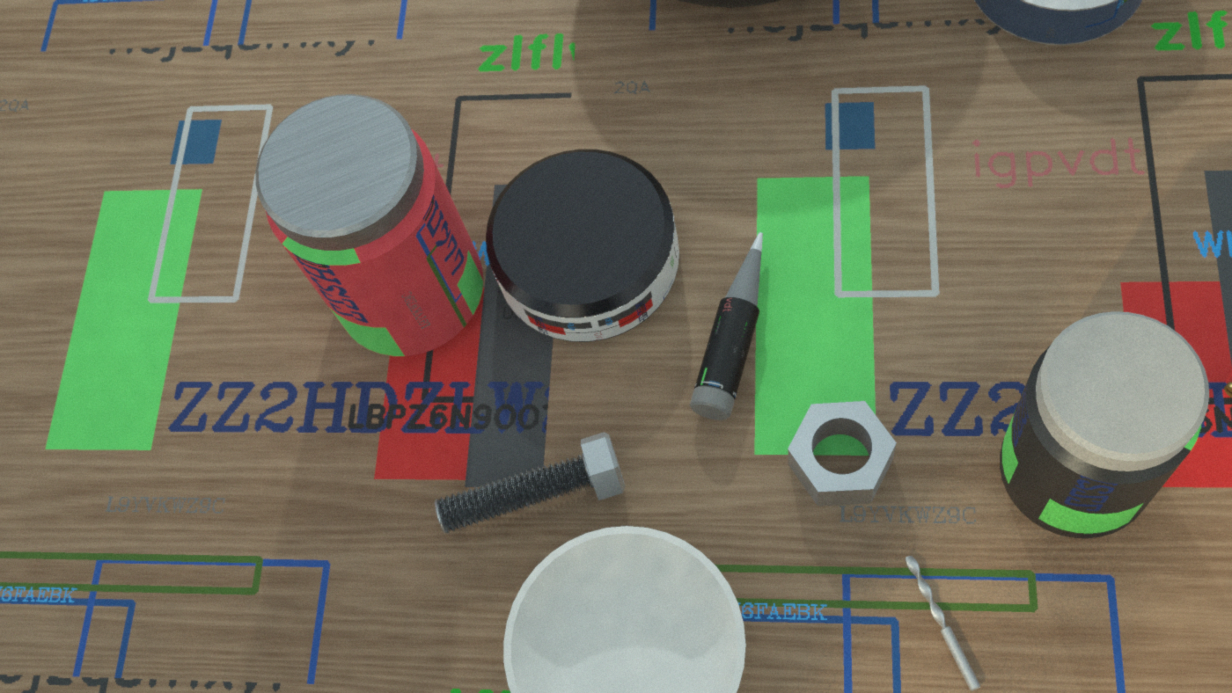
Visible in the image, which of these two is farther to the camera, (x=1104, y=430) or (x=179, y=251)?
(x=179, y=251)

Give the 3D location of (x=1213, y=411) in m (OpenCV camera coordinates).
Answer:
(0.250, 0.027, 0.565)

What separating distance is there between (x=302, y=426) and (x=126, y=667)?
0.126 metres

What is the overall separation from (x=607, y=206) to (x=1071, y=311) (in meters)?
0.209

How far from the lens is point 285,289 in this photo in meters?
0.644

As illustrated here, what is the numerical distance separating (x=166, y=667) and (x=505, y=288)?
217mm

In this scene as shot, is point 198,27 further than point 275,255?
Yes

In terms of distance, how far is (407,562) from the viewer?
582mm

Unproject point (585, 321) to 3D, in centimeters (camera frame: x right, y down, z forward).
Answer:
(-1.3, -1.1, 58.9)

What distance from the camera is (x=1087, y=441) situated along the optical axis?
467mm

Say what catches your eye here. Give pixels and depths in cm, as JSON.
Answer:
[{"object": "bolt", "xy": [536, 486], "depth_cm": 57.1}]

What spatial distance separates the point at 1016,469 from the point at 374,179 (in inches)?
10.83

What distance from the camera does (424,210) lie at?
1.763ft

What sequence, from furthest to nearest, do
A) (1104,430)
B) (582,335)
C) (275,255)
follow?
(275,255), (582,335), (1104,430)

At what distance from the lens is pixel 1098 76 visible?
2.087 feet

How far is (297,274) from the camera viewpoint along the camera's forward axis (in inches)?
25.47

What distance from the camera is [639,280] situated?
58.5 centimetres

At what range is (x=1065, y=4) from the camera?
0.616 metres
